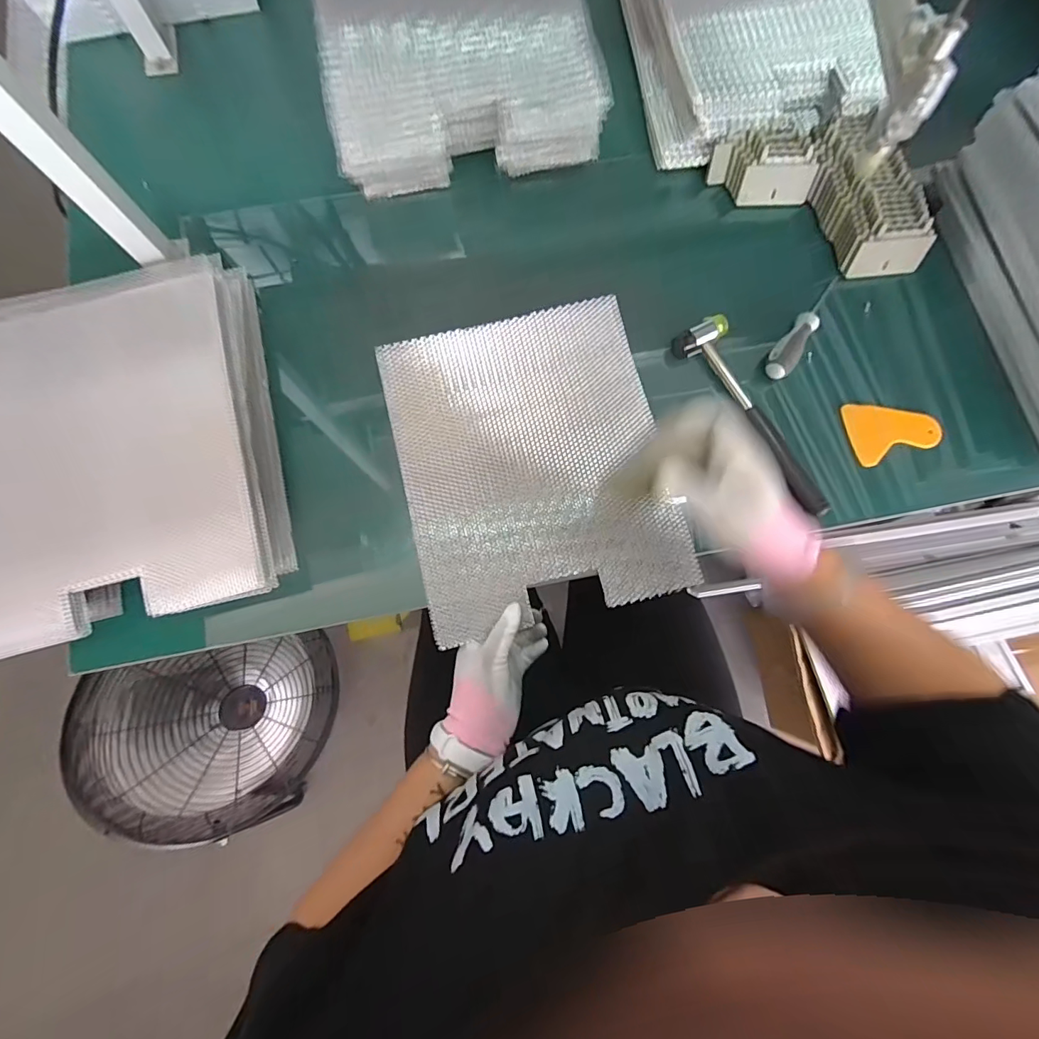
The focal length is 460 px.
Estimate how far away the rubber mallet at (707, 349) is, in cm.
50.1
